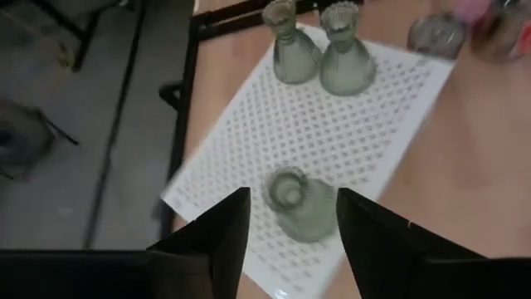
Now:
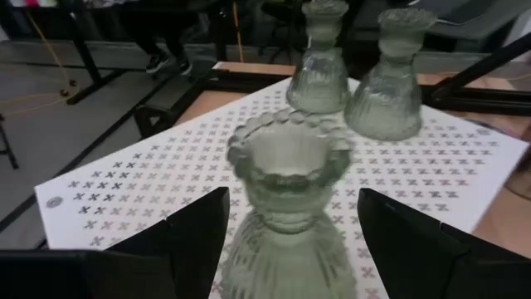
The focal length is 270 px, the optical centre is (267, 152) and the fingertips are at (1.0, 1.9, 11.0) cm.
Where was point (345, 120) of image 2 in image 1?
[322, 83]
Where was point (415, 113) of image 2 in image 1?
[369, 59]
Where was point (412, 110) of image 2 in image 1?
[366, 56]
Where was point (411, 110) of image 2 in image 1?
[365, 57]
